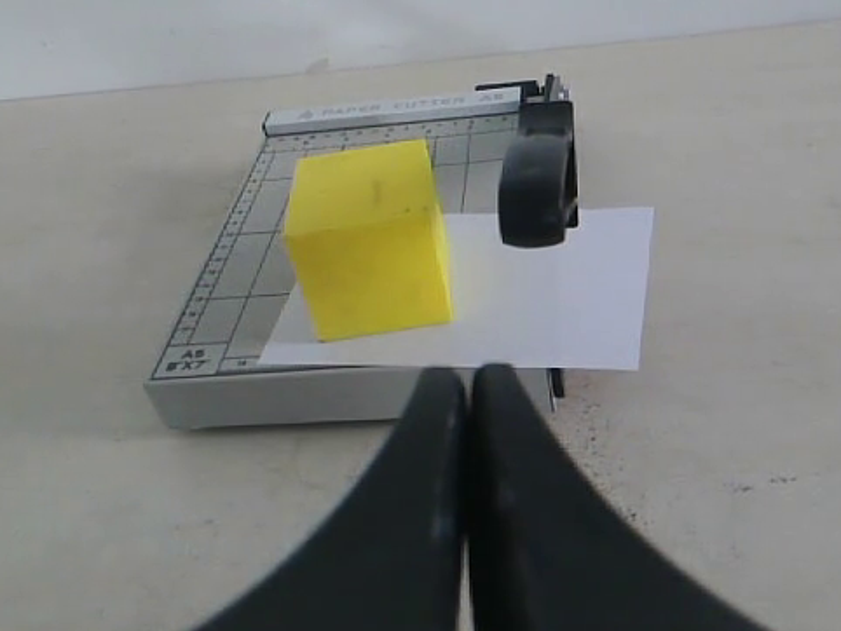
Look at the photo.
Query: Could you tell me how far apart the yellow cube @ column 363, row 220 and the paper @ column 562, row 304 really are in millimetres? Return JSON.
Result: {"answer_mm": 96}
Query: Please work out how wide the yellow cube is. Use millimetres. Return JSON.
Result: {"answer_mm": 63}
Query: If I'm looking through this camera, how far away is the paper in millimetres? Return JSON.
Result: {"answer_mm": 375}
